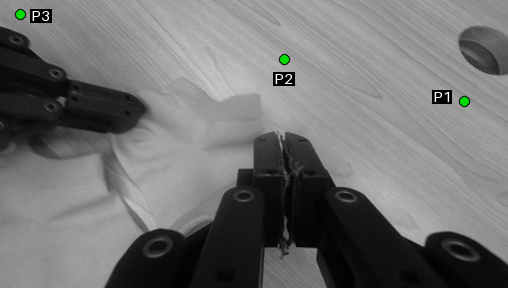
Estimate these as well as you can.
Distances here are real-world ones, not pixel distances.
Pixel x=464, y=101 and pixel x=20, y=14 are 35 centimetres apart.
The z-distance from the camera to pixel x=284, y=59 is 20 centimetres.
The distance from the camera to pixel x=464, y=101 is 20 centimetres.
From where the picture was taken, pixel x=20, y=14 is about 20 centimetres away.
